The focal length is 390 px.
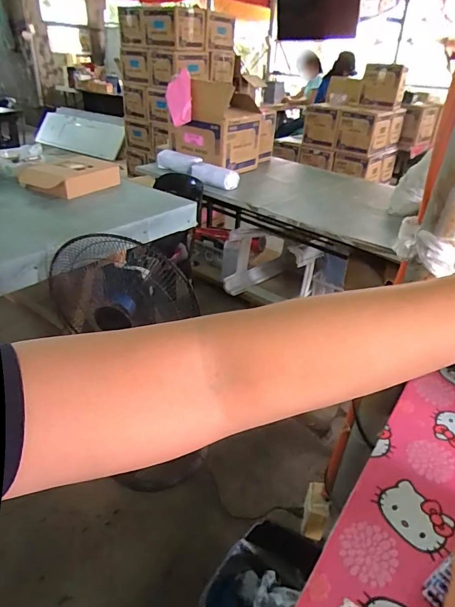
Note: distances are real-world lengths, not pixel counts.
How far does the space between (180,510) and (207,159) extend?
1.643m

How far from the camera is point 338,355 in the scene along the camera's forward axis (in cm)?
22.4

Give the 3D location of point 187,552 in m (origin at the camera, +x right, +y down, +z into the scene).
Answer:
(-0.118, 0.739, 1.158)

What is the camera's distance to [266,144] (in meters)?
2.419

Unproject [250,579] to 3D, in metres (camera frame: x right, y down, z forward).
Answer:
(0.057, 0.691, 0.979)

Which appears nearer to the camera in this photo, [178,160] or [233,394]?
[233,394]

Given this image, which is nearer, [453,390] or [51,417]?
[51,417]

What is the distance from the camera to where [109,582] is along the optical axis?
3.623 feet

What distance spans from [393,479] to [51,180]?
1.324m

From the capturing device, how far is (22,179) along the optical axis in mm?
1389

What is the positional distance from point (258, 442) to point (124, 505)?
0.514 m

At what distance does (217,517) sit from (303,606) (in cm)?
94.0

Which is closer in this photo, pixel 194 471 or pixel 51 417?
pixel 51 417

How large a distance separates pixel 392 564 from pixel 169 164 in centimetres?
208.6

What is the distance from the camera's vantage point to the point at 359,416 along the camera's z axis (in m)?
0.761

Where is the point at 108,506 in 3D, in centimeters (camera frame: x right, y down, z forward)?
(-39.0, 66.5, 128.4)

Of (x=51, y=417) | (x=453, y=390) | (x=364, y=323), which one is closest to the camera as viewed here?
(x=51, y=417)

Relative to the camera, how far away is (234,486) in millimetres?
1357

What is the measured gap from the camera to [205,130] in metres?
2.030

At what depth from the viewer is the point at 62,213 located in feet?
4.089

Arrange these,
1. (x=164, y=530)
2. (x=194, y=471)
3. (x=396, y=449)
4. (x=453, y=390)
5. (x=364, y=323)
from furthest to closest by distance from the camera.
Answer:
(x=194, y=471)
(x=164, y=530)
(x=453, y=390)
(x=396, y=449)
(x=364, y=323)

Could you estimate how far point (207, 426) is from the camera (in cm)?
23.4

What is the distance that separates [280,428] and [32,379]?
56.44 inches
